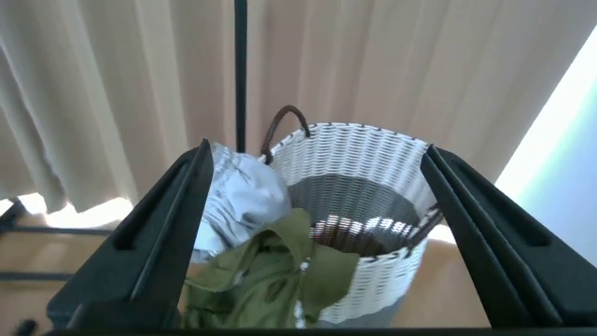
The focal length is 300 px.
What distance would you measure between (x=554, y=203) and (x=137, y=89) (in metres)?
1.153

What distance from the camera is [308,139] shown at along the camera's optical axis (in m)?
0.660

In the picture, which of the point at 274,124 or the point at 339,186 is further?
the point at 339,186

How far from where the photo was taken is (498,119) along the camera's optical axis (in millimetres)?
892

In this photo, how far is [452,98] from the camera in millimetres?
832

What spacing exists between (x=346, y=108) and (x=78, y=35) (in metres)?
0.655

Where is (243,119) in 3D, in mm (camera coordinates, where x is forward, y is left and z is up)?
(629, 112, 105)

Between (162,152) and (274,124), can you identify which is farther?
(162,152)

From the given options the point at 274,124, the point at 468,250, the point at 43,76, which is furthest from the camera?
the point at 43,76

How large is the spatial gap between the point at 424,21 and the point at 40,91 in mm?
950

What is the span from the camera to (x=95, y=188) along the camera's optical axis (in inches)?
36.73

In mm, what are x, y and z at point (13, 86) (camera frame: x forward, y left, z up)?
(701, 675, 197)

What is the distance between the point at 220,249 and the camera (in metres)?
0.389

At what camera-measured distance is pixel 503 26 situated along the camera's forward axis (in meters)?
0.726

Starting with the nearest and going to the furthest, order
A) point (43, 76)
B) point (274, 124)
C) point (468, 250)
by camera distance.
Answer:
point (468, 250), point (274, 124), point (43, 76)

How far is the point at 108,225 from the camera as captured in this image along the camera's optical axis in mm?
951

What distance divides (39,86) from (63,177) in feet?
0.892

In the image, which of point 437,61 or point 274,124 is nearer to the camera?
point 274,124

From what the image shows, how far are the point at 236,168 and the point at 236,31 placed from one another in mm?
257

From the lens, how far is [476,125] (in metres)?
0.895

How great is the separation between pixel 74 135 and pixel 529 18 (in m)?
1.216

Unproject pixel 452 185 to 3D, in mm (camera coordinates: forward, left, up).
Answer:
(152, -79, -8)

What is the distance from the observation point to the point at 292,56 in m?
0.729
